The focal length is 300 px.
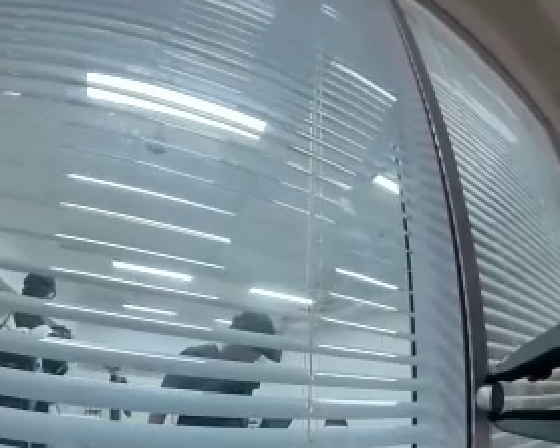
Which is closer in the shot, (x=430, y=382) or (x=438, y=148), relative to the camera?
(x=430, y=382)

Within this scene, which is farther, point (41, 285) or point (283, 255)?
point (283, 255)

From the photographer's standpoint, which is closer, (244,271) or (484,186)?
(244,271)

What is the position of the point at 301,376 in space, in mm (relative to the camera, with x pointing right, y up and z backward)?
(14, -97, -179)

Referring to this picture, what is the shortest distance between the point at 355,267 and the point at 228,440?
0.535 feet

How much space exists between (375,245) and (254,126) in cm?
14.3

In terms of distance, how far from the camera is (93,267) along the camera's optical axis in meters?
0.160

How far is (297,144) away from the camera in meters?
0.272

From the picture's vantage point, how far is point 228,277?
191 millimetres

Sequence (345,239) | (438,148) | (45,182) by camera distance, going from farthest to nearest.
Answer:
1. (438,148)
2. (345,239)
3. (45,182)

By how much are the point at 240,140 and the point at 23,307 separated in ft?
0.614

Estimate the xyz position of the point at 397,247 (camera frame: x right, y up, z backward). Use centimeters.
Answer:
(10.9, -1.8, -27.6)

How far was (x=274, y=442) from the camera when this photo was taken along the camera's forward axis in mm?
150

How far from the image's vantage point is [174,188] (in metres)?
0.204

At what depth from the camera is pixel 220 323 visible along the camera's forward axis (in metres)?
0.176

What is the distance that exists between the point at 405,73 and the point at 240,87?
301mm

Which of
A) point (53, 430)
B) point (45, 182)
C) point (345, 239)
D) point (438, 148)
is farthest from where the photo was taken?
point (438, 148)

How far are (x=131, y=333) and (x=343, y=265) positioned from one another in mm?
161

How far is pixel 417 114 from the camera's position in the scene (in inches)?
15.88

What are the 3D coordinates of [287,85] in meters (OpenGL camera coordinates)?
(0.006, 0.136, -0.306)

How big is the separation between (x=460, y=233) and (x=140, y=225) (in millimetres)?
308

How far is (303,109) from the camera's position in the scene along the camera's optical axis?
29.8cm

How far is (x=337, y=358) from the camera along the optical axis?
19.8cm
